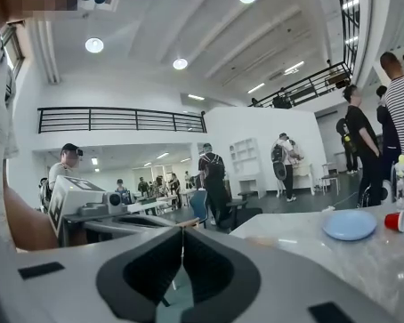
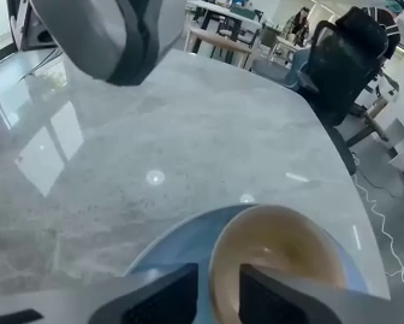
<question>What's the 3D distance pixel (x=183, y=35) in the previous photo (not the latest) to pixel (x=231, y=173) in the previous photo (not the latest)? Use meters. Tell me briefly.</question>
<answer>5.50 m or so.</answer>
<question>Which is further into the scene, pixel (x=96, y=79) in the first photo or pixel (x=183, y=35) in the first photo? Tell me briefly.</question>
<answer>I think pixel (x=183, y=35) in the first photo.</answer>
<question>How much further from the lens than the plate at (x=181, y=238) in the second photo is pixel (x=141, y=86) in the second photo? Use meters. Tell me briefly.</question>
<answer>Approximately 0.17 m.</answer>
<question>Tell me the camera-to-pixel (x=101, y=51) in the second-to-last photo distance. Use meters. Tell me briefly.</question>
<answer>Maybe 3.13 m.</answer>
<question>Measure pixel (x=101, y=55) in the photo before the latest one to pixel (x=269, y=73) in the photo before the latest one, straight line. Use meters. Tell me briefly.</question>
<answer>Looks like 8.42 m.</answer>
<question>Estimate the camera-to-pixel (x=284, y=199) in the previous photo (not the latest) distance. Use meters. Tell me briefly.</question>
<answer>The depth is 3.14 m.</answer>
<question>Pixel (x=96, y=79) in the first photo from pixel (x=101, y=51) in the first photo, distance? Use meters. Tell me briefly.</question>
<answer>Looks like 1.13 m.</answer>
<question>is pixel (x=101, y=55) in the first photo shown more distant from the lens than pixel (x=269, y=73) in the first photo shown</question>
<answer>no</answer>
